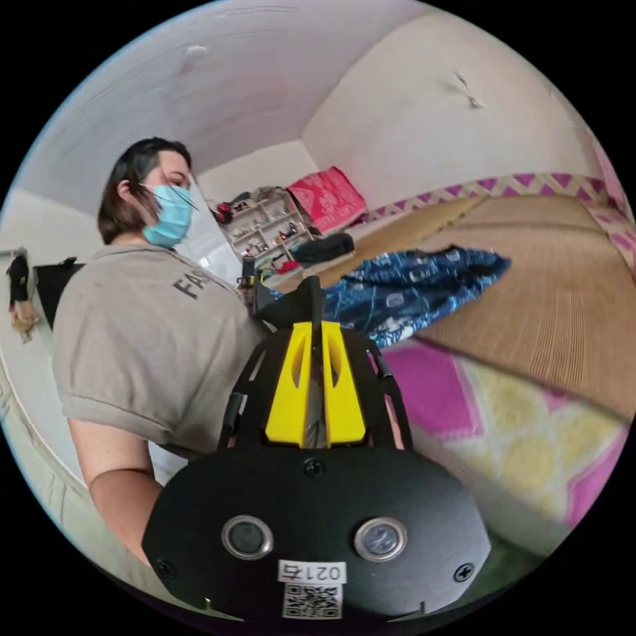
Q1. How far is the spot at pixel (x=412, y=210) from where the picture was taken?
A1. About 2.37 metres

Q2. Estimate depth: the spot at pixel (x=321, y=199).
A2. About 3.01 metres

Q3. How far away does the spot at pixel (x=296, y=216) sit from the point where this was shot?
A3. About 3.30 metres

